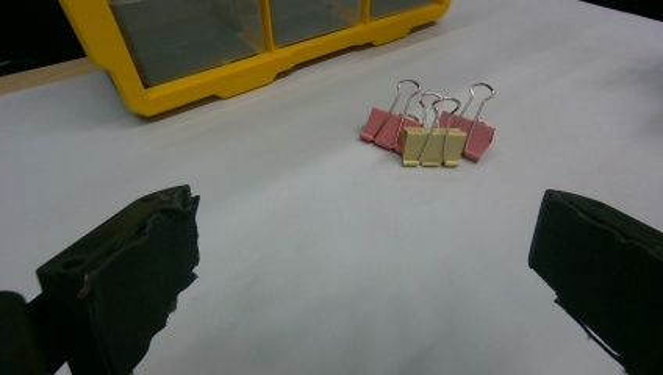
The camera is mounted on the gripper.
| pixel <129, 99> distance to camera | 26.3 centimeters. |
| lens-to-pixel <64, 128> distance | 27.7 centimeters. |
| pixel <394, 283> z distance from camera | 18.9 centimeters. |
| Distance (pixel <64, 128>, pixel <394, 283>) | 28.8 centimeters. |
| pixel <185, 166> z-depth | 25.0 centimeters. |
